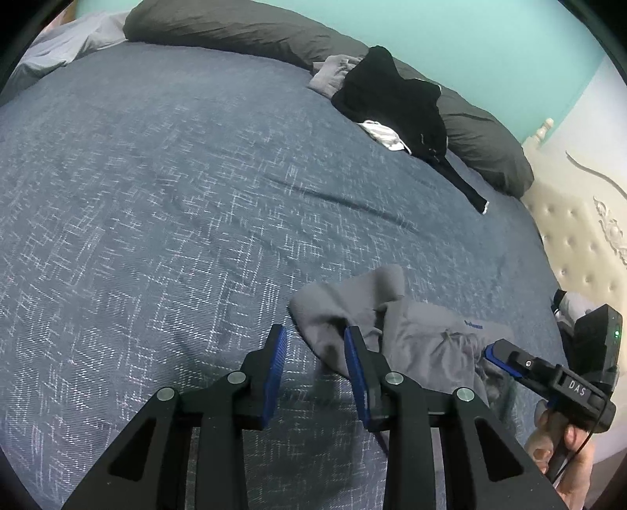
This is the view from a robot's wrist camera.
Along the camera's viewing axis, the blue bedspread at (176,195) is 16.5 cm out.
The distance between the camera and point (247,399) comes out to 6.9 cm.
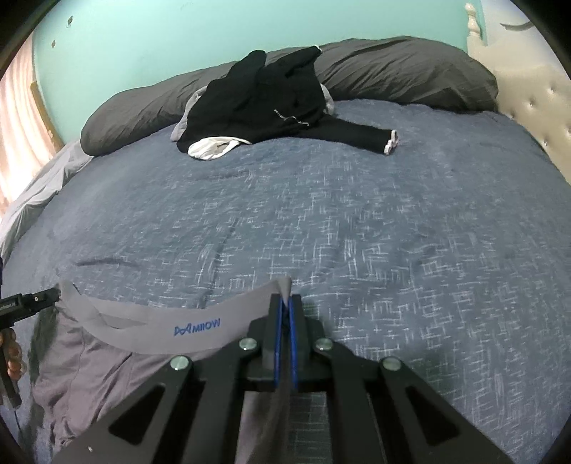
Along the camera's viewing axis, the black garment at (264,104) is 41.9 cm out.
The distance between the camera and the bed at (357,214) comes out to 21.9 cm.
